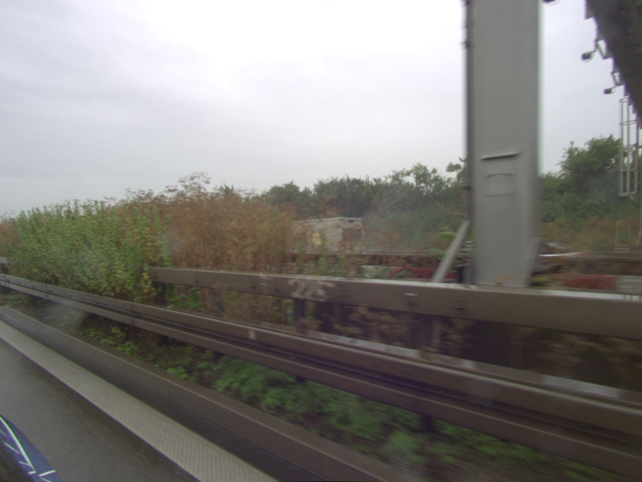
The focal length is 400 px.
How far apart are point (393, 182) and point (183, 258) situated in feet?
96.3

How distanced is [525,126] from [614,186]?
83.3 feet

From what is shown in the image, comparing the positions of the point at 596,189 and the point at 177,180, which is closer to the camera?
the point at 177,180

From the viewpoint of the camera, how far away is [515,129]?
10.9 ft

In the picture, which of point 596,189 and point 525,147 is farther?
point 596,189

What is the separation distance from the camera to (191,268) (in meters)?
5.92

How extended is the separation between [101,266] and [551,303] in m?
5.37

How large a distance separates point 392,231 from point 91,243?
4.06m

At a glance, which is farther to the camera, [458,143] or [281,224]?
[281,224]

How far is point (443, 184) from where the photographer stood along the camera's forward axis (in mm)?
30803

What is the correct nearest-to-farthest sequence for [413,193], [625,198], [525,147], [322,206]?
[525,147] < [322,206] < [625,198] < [413,193]

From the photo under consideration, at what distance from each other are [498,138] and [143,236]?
504cm

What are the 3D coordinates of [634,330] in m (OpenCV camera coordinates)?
(1.42, 0.39, 1.77)

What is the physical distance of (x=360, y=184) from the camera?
115 feet

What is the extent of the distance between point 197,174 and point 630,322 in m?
6.21

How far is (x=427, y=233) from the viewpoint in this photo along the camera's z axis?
533cm

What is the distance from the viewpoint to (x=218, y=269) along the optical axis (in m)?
5.06

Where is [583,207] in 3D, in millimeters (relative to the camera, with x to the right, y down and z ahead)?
(15685, -1925, 23529)

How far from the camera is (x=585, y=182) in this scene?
24.1 m

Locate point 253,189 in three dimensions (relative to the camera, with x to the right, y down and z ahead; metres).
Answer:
(-0.87, -0.65, 5.23)

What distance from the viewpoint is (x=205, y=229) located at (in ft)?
18.6

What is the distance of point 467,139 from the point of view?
3779mm

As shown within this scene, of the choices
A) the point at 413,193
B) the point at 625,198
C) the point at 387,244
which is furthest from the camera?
the point at 413,193
